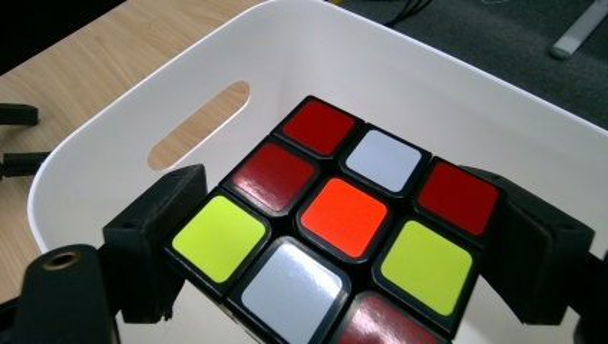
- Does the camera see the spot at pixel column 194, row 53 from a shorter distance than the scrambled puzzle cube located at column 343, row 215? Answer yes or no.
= No
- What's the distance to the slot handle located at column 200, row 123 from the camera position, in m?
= 0.333
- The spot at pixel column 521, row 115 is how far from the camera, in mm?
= 142
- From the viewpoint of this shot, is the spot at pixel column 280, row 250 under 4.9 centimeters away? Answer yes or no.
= No
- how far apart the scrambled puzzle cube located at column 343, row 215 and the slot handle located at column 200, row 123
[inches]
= 11.6
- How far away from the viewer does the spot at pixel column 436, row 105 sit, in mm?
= 172
